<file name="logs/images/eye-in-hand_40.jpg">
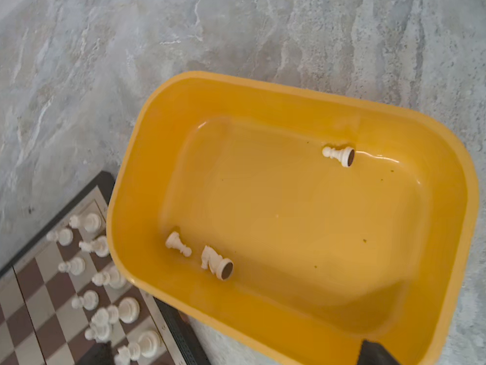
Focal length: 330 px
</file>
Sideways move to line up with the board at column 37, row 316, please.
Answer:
left: 20.2cm
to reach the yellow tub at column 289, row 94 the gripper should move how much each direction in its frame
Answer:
right: 4.3cm, up: 2.8cm, forward: 17.5cm
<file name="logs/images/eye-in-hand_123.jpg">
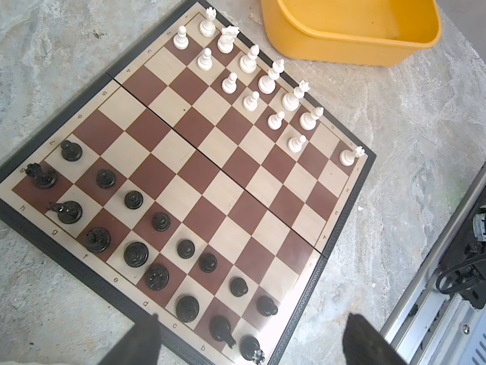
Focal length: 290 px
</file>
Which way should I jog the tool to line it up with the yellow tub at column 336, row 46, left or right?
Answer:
right
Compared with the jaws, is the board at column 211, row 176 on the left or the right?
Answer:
left
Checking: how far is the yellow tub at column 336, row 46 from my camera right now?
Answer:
34.6cm
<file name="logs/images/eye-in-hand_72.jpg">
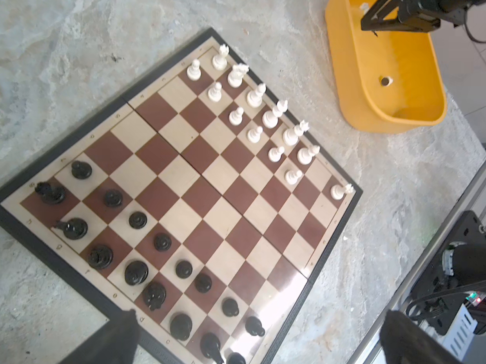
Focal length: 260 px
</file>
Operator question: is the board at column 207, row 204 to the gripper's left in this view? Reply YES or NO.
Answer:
YES
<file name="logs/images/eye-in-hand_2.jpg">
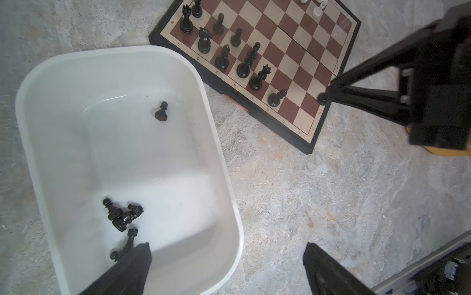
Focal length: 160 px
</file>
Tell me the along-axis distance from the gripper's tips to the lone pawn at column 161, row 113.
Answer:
16.1cm
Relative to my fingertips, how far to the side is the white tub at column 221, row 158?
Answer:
left: 0.4cm
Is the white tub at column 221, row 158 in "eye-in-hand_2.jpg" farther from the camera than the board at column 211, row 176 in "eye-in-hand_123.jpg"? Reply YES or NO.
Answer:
NO
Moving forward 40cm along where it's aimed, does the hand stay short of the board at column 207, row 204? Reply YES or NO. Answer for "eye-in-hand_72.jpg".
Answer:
NO
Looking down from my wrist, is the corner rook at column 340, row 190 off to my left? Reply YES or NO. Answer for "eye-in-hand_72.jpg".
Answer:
NO
